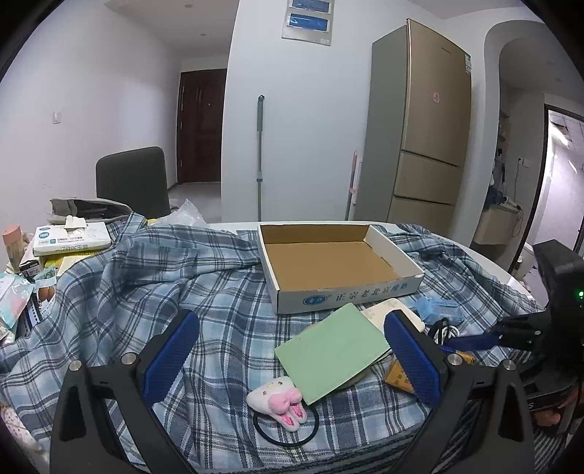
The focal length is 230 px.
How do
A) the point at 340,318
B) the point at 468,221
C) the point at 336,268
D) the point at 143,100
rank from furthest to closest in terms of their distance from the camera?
the point at 143,100
the point at 468,221
the point at 336,268
the point at 340,318

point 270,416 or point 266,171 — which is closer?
point 270,416

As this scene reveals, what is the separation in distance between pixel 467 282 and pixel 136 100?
10.209 feet

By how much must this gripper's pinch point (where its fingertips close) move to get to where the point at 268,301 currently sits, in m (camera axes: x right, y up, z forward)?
(-0.032, -0.040, 0.165)

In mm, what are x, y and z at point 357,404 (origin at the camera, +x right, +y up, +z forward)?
(61, -147, 164)

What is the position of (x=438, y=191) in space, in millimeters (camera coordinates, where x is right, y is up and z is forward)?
(862, 322, 1089)

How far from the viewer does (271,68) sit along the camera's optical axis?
3.518ft

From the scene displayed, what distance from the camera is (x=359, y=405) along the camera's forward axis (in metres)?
0.163

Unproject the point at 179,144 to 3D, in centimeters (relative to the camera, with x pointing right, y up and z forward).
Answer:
(-202.7, 183.1, 337.3)

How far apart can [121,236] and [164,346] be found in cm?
37.6

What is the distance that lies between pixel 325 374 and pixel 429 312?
0.174 m

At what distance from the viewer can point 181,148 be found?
3419 mm

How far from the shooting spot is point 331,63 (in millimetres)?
1087

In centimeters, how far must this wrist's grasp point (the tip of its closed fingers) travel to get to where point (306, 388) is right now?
9.8

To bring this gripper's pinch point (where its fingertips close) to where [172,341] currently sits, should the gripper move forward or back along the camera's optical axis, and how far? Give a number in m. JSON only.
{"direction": "back", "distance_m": 0.053}

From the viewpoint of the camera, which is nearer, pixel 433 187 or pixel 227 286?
pixel 227 286

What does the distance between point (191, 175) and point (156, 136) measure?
3.938 feet

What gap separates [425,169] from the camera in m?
1.015

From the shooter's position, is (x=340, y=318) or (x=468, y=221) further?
(x=468, y=221)

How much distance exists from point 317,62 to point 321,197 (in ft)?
3.124

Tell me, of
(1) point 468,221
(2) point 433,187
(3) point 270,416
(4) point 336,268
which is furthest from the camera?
(1) point 468,221

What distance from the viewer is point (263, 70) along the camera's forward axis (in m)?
1.072

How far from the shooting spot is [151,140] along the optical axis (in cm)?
237.5

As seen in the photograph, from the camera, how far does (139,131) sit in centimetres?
199.9

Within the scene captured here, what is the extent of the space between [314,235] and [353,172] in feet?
2.902

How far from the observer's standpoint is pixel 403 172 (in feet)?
3.348

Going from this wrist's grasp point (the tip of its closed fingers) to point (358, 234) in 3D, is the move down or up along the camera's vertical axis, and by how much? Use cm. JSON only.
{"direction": "up", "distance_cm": 5.9}
